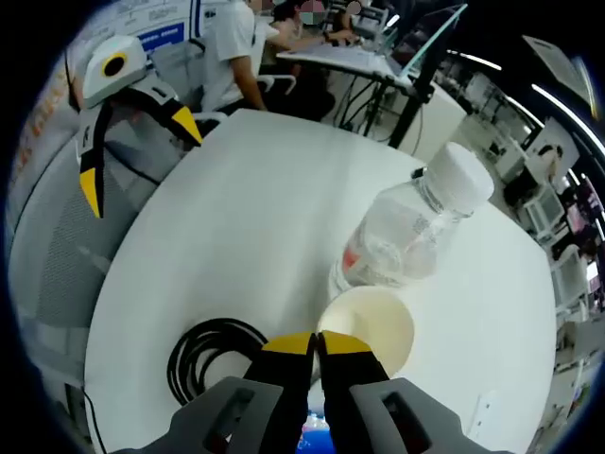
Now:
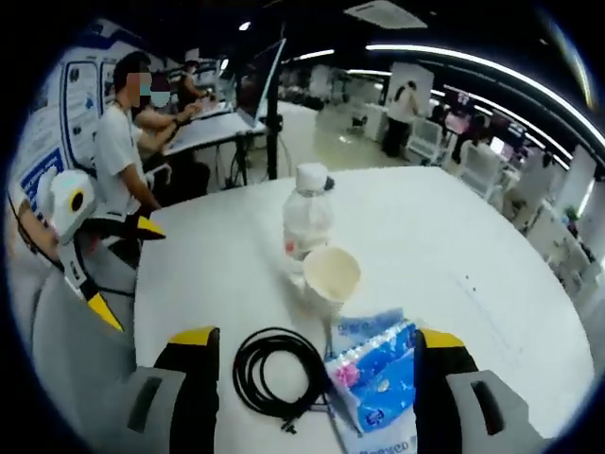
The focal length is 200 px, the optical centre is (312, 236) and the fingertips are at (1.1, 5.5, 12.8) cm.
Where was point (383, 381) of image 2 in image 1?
out of view
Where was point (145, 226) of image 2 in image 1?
[180, 120]
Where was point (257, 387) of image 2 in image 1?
[194, 372]
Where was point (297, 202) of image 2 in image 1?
[409, 202]
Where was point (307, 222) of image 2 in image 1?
[402, 243]
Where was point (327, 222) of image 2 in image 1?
[426, 268]
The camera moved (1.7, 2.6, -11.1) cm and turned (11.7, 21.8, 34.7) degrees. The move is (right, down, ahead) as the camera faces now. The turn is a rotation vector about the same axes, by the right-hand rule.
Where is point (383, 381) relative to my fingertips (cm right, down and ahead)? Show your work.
Same point in image 1: out of view, so can't triangulate
Estimated depth ≈ 17.2 cm
Right of the camera ≈ 8.0 cm
Down from the camera ≈ 16.4 cm
From the fingertips = (right, down, depth) - fingertips = (8.0, 16.4, 17.2) - (1.1, 5.5, 12.8) = (6.9, 10.9, 4.4) cm
Is that point where the fingertips would close? no
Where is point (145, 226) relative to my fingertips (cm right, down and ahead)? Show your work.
Same point in image 1: (180, 120)
Lens distortion: large, but it has little effect on this depth
With the camera's turn undone = (180, 120) rotated by (-11.7, -21.8, -34.7) degrees = (-16, 285)
Shift in x = -16 - 145 = -161 px
Pixels from centre = -16 - 312 = -328 px
Depth = (focal length * move right - pixels from centre * move ahead) / shift = (200 * 1.7 - (-328) * (-11.1)) / (-161) = (340 - 3640.8) / (-161) = -3300.8 / (-161) = 20.5 cm
Right of the camera ≈ -23.2 cm
Down from the camera ≈ -1.4 cm
From the fingertips = (right, down, depth) - fingertips = (-23.2, -1.4, 20.5) - (1.1, 5.5, 12.8) = (-24.3, -6.9, 7.7) cm
Is that point where the fingertips would close? no
